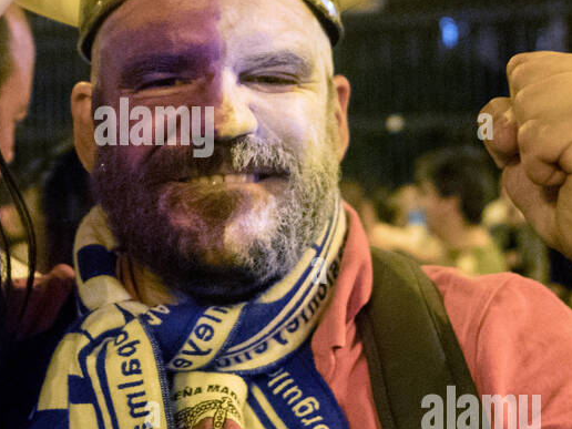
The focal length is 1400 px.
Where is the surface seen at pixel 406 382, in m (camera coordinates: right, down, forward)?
(0.18, 0.26, 2.16)

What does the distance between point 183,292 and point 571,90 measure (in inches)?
26.3

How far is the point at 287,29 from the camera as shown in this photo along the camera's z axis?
84.0 inches

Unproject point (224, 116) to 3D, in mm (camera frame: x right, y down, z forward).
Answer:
(-91, -144, 2066)

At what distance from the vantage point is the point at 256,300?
2.14 metres

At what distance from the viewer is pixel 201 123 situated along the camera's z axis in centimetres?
208

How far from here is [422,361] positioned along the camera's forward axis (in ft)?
7.13

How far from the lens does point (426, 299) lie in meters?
2.26

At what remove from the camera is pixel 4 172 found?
2.25 metres

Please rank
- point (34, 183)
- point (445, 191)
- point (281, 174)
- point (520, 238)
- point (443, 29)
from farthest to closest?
point (443, 29) > point (520, 238) > point (445, 191) > point (34, 183) > point (281, 174)

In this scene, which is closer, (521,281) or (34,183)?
(521,281)

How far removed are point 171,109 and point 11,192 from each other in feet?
1.20

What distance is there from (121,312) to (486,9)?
7748 millimetres

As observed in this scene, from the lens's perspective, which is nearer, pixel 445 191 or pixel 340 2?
pixel 340 2

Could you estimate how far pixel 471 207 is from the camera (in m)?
5.74

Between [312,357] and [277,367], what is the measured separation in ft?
0.20

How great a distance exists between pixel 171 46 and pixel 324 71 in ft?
0.84

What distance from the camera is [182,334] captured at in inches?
84.3

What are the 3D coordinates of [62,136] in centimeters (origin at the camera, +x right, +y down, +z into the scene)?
(-78, -27, 488)

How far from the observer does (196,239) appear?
2115mm

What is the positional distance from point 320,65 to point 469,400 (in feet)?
1.82

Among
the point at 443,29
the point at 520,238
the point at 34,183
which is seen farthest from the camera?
the point at 443,29

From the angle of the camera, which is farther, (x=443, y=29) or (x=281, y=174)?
(x=443, y=29)
